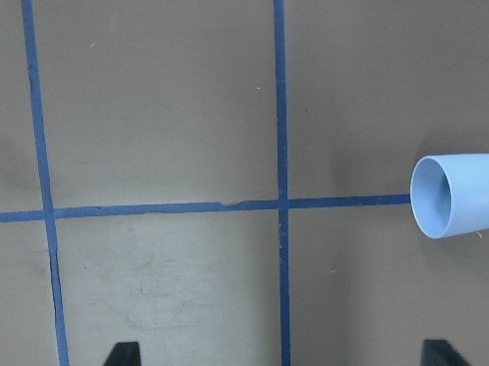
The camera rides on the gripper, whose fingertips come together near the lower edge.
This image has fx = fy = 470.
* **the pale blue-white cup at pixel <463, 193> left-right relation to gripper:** Right.
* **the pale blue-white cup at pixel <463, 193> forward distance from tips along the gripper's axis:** 260 mm.
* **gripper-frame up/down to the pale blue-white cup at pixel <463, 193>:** 25 mm up.
